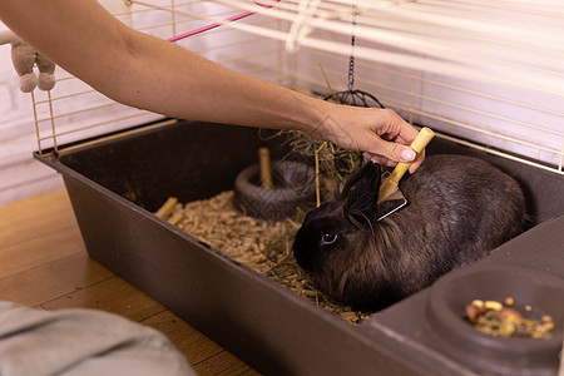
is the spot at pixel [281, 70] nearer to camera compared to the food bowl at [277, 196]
nope

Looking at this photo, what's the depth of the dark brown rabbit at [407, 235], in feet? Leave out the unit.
4.3

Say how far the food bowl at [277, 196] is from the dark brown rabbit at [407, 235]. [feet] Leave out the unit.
1.1

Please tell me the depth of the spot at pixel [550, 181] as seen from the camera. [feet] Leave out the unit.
4.6

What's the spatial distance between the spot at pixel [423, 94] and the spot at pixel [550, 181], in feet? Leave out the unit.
1.1

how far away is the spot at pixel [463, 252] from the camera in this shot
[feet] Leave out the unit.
4.4

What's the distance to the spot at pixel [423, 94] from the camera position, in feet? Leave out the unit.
5.5

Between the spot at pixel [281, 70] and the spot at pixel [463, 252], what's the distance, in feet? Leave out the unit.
2.3

